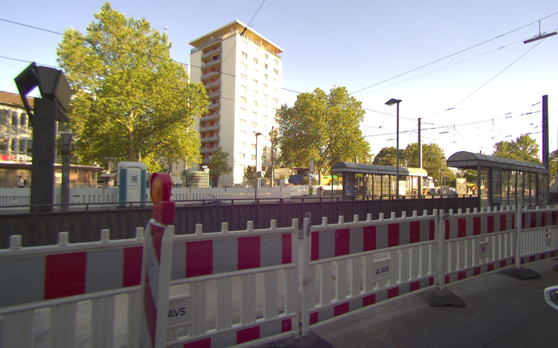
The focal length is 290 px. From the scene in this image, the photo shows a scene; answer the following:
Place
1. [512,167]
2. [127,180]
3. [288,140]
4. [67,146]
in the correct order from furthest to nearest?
[288,140] → [512,167] → [127,180] → [67,146]

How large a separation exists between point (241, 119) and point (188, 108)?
42.8 meters

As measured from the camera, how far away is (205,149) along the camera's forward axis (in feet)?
247

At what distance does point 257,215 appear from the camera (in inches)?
282

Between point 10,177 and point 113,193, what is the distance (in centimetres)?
2030

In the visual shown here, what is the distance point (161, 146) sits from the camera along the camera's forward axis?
4000 cm

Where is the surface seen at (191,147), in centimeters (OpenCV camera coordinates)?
(-1237, -385, 3961)

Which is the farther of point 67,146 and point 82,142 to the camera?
point 82,142

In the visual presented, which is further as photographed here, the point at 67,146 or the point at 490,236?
the point at 67,146

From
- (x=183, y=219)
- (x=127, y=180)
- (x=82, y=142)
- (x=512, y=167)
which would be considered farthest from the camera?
(x=82, y=142)

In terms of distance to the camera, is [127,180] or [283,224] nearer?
[283,224]

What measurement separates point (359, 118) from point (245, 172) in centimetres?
2859

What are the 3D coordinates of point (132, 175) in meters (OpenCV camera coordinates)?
(-7.18, -0.02, 13.79)

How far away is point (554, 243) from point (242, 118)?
7095cm

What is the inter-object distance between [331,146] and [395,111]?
37615 mm

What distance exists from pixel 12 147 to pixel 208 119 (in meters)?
40.6

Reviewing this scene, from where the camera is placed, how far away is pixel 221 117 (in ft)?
238

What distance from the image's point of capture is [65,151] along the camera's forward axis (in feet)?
43.2

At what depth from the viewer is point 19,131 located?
137 feet

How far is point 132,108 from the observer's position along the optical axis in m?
32.0

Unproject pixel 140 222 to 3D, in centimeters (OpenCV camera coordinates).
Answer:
(-276, 88, 562)

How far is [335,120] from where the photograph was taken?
4364cm

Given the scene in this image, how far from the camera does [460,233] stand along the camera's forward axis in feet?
12.9
